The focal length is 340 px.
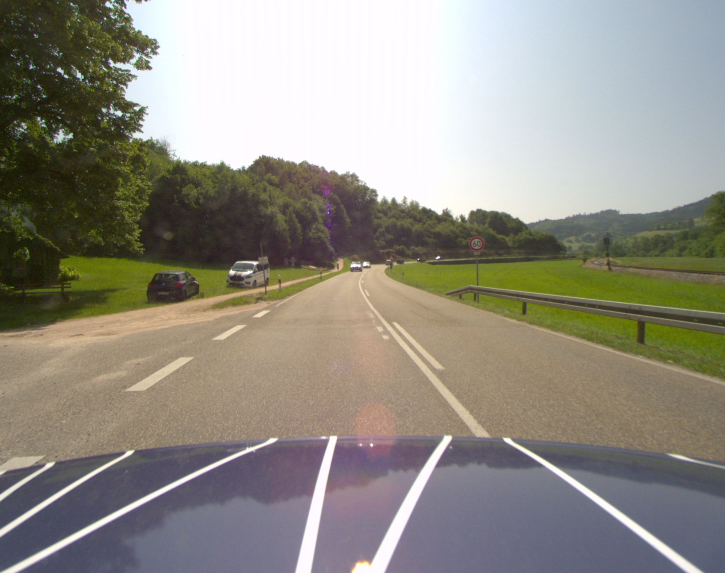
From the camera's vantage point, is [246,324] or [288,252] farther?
[288,252]

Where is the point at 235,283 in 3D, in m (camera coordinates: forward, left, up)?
(23.00, 8.99, 0.24)

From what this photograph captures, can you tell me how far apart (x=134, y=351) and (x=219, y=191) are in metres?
49.0

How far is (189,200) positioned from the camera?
47413 mm

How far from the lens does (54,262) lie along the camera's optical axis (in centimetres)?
2215

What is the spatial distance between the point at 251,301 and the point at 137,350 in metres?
7.77

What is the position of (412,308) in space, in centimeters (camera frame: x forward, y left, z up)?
(1306, -182, -79)

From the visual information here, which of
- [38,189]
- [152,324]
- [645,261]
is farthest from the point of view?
[645,261]

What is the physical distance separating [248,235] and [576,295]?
44902mm

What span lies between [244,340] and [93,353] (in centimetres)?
308

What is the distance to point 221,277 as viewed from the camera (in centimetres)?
3092

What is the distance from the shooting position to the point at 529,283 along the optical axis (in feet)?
97.6

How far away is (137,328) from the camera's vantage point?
31.6 feet

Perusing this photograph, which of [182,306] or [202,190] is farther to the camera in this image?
[202,190]

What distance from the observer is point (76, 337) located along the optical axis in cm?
838

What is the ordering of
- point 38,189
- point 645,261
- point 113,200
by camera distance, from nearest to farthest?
point 38,189 < point 113,200 < point 645,261

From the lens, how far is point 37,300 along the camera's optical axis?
1414 centimetres

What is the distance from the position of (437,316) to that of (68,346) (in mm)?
9862

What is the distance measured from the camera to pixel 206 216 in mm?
48469

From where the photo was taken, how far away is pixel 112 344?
761 cm

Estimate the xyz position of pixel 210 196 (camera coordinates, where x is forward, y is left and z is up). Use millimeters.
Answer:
(48513, 23152, 13495)

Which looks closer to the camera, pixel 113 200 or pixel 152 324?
pixel 152 324

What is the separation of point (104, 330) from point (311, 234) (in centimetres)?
6391
